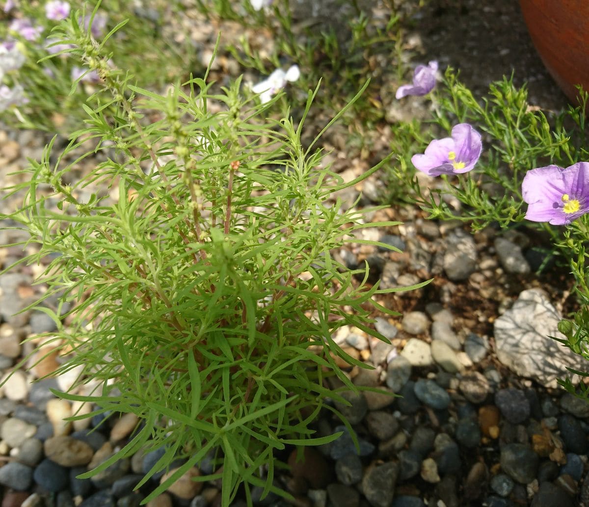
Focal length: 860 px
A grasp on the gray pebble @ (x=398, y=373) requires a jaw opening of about 1.1 cm.
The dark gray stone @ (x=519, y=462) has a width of 1.8 cm.
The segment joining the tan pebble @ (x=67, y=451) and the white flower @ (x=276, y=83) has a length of 22.3 cm.
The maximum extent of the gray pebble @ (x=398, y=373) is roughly 1.7 cm.
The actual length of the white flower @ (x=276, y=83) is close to 2.8 cm.
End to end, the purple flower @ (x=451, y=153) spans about 2.9 cm.
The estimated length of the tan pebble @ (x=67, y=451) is 2.2 cm.
